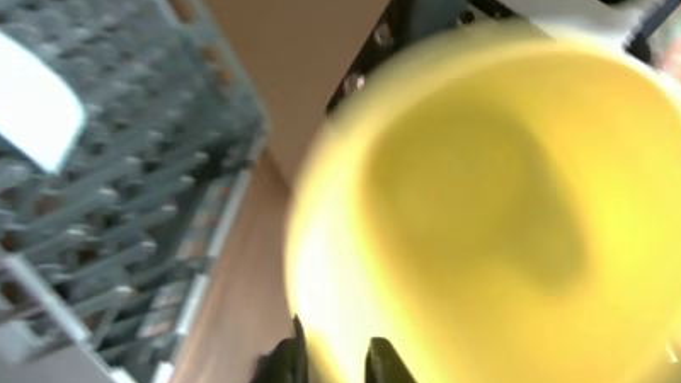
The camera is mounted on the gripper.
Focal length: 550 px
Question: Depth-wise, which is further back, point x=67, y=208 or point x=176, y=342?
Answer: point x=67, y=208

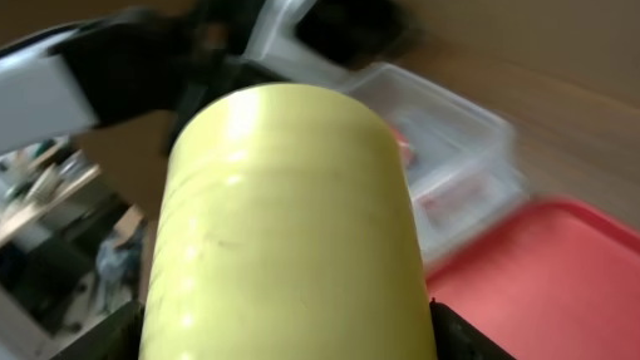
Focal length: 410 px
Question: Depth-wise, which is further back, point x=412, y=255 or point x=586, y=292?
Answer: point x=586, y=292

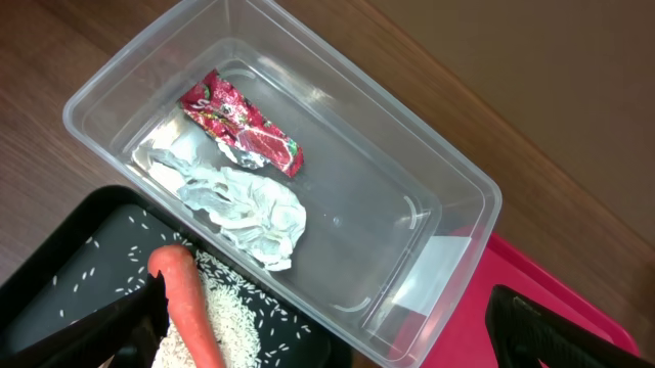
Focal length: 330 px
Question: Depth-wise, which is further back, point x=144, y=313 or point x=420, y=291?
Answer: point x=420, y=291

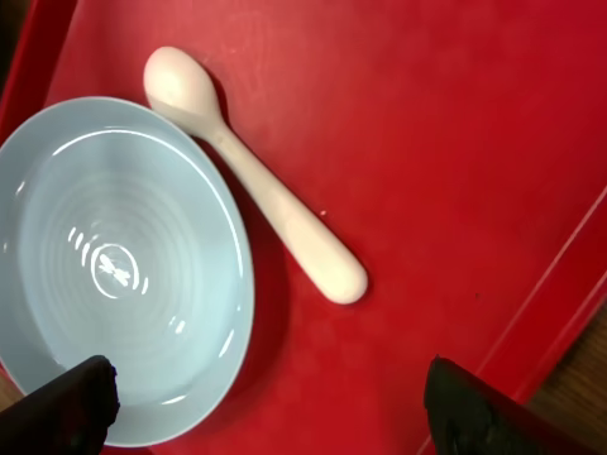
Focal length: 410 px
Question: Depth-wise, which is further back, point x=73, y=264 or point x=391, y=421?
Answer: point x=73, y=264

